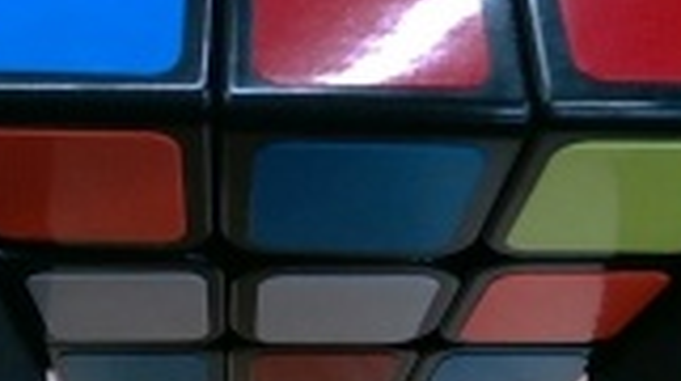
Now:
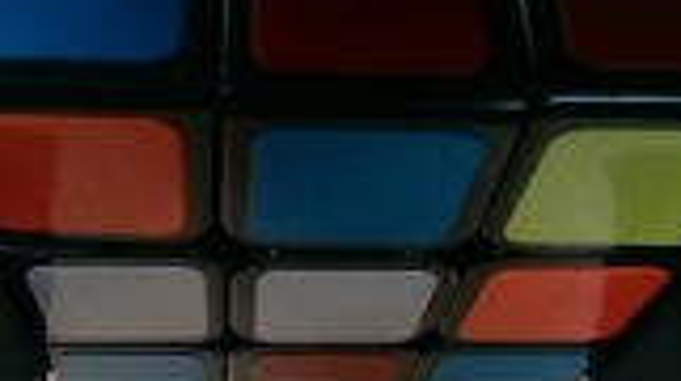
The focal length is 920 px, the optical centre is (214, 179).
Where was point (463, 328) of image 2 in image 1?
on the gripper
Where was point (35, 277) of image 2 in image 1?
on the gripper
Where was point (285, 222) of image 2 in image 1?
on the gripper
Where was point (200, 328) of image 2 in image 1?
on the gripper
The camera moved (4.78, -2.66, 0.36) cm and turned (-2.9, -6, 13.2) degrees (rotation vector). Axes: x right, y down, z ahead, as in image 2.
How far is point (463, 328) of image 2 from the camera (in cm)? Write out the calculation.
Same point in image 1: it moves with the camera, so can't triangulate
Estimated depth ≈ 8.8 cm
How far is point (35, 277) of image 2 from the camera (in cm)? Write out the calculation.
Same point in image 1: it moves with the camera, so can't triangulate
Estimated depth ≈ 8.2 cm
